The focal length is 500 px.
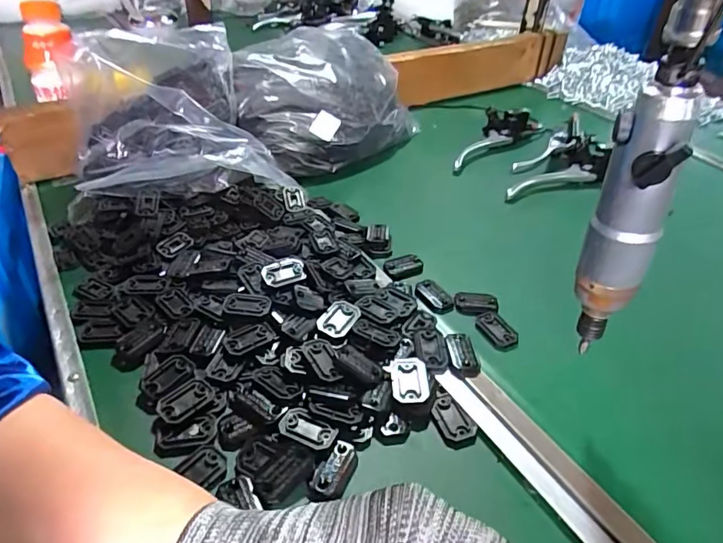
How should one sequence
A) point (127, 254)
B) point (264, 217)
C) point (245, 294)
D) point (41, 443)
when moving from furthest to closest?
point (264, 217) → point (127, 254) → point (245, 294) → point (41, 443)

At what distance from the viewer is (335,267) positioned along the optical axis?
50.0 centimetres

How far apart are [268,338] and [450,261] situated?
0.354 metres

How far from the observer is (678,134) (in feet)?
0.853

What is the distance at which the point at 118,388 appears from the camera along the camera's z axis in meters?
0.415

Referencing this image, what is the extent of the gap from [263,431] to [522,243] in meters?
0.458

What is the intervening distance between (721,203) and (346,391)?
27.73 inches

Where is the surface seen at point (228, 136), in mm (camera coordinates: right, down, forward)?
(-160, -162, 603)

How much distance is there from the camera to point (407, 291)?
1.589 ft

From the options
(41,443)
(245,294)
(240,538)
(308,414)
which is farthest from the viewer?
(245,294)

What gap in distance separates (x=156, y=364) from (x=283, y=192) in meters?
0.268

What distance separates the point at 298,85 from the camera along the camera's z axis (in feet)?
2.205

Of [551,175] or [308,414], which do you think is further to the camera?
[551,175]

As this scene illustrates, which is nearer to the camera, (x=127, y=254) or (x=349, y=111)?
(x=127, y=254)

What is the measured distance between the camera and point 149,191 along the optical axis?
0.550 meters

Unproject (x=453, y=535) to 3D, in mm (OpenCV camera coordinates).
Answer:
(34, 96, 183)

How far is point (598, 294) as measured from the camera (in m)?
0.331

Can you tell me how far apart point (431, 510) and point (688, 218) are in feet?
2.589

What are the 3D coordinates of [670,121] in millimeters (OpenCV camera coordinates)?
(160, -77, 259)

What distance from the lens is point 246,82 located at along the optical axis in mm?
670

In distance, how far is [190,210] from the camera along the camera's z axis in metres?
0.567

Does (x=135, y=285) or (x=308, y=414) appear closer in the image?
(x=308, y=414)

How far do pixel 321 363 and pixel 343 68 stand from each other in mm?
475
